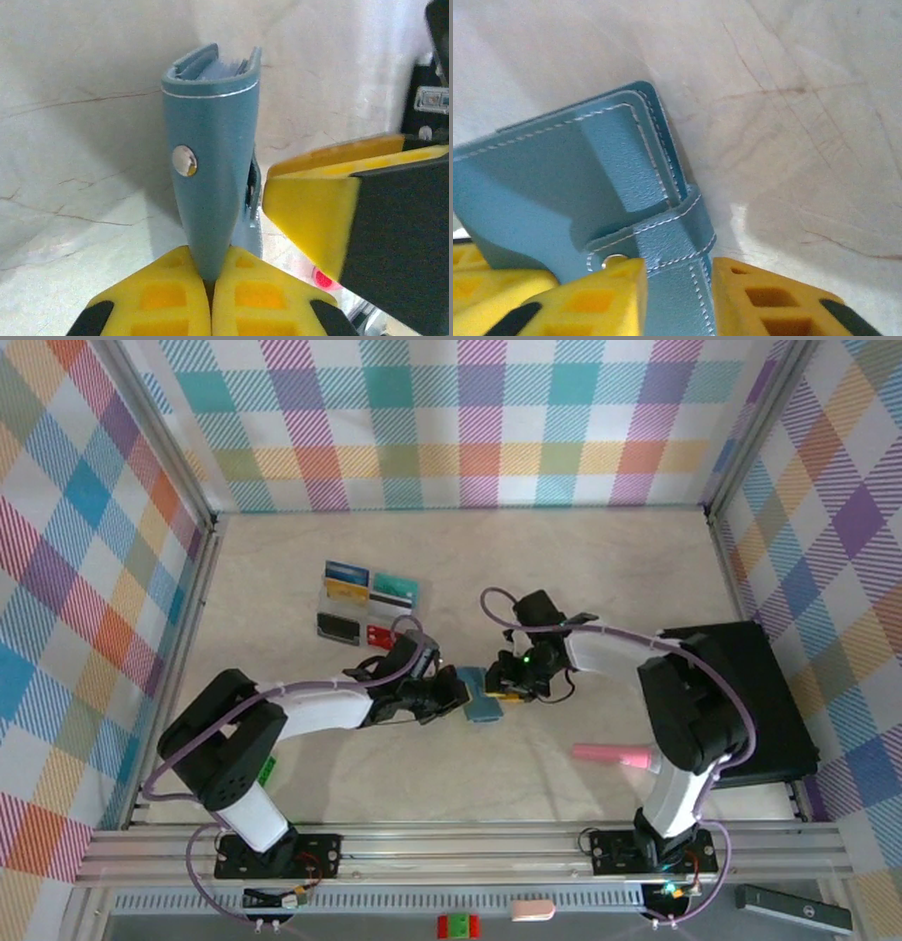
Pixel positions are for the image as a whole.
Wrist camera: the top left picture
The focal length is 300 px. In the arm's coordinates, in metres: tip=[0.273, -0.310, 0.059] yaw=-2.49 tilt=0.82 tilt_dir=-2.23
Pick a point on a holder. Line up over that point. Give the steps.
Holder: pixel (212, 160)
Going straight down, the gripper lands at: (135, 223)
Error right in the image ≈ -0.013 m (measured in the arm's xy plane; from this camera angle, the point appears right of the landing spot)
Error up in the image ≈ 0.039 m
Image right, in the arm's axes = (cos(yaw), sin(yaw)) = (cos(-2.49), sin(-2.49)) = (-0.795, -0.606)
Image up, in the arm's axes = (-sin(yaw), cos(yaw)) = (0.606, -0.795)
Move = error right * image right + error up * image up = -0.013 * (-0.795, -0.606) + 0.039 * (0.606, -0.795) = (0.034, -0.023) m
New position = tip + move = (0.273, -0.310) + (0.034, -0.023) = (0.307, -0.333) m
Distance to move = sqrt(0.034^2 + (-0.023)^2) = 0.041 m
Lined up already (within 0.02 m)? 0.041 >= 0.02, so no
